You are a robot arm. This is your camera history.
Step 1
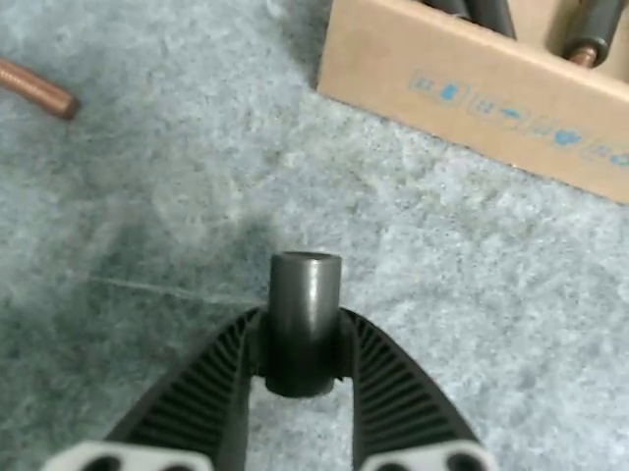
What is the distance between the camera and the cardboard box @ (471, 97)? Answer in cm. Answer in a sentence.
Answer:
The camera is 15.2 centimeters from the cardboard box @ (471, 97).
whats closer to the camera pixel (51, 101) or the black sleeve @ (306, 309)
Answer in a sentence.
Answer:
The black sleeve @ (306, 309) is nearer the lens.
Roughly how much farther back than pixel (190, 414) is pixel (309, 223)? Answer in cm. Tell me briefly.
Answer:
Roughly 7.5 centimeters.
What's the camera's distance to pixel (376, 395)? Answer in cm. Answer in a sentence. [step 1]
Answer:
The camera is 9.2 centimeters from pixel (376, 395).
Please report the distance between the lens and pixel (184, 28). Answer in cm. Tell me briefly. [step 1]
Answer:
17.7 centimeters or so.
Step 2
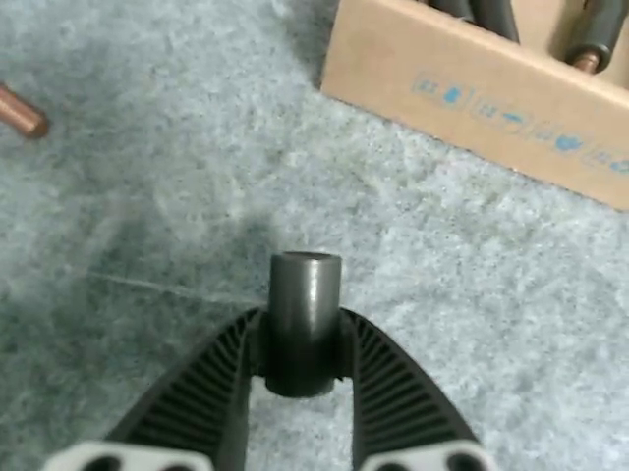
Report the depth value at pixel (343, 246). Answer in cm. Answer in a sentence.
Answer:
I'd estimate 15.8 centimeters.
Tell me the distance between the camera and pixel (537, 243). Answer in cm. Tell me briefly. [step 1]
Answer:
17.0 centimeters.
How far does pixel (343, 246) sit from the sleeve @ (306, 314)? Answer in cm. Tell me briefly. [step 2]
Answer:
Just about 4.7 centimeters.
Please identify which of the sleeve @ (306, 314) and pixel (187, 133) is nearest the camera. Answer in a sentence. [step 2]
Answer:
The closer one is the sleeve @ (306, 314).
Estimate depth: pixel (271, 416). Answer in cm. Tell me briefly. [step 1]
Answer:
13.8 centimeters.
